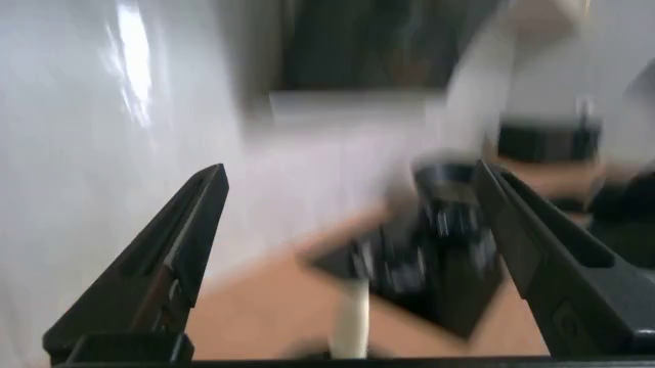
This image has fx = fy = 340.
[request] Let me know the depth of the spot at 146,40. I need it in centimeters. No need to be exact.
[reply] 56 cm
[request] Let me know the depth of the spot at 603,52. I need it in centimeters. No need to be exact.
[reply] 152 cm
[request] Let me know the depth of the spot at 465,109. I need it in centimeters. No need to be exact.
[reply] 146 cm
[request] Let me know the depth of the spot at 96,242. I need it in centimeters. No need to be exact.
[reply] 58 cm
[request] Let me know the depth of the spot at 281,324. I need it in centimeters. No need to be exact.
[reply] 66 cm
